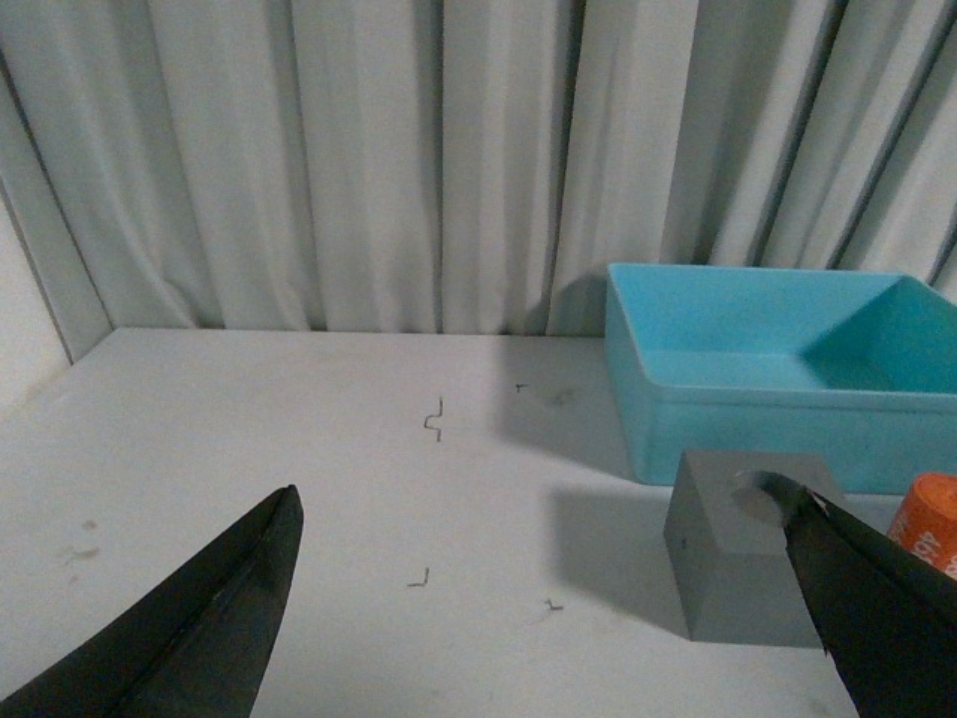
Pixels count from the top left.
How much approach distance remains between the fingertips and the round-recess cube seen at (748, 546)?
Something like 15.3 cm.

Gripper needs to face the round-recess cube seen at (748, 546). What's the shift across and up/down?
Slide 13.8 cm to the right and 17.5 cm down.

